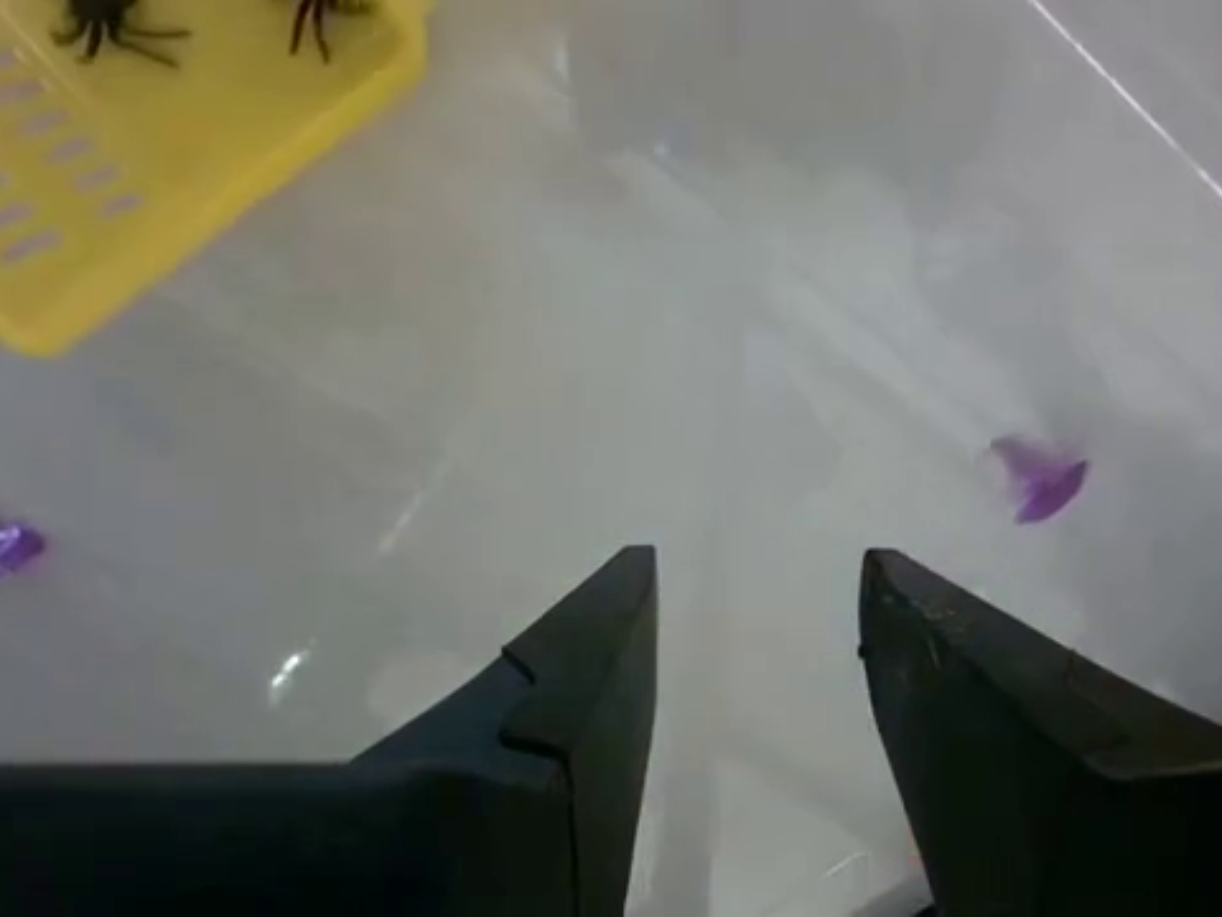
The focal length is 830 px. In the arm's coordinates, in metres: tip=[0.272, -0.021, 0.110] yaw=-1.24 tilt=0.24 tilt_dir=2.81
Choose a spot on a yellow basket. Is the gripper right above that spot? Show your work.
Yellow basket: pixel (75, 166)
Going straight down, the gripper lands at: (810, 297)
Offset right in the image ≈ -0.166 m
Offset up in the image ≈ 0.033 m
Image right, in the arm's axes = (cos(yaw), sin(yaw)) = (cos(-1.24), sin(-1.24)) = (0.325, -0.946)
Image up, in the arm's axes = (-sin(yaw), cos(yaw)) = (0.946, 0.325)
Move = offset right × image right + offset up × image up = -0.166 × (0.325, -0.946) + 0.033 × (0.946, 0.325) = (-0.023, 0.168) m
New position = tip + move = (0.272, -0.021) + (-0.023, 0.168) = (0.249, 0.147) m
Length of the move = √((-0.023)² + 0.168²) = 0.170 m
Lined up (within 0.02 m)? 0.170 ≥ 0.02, so no
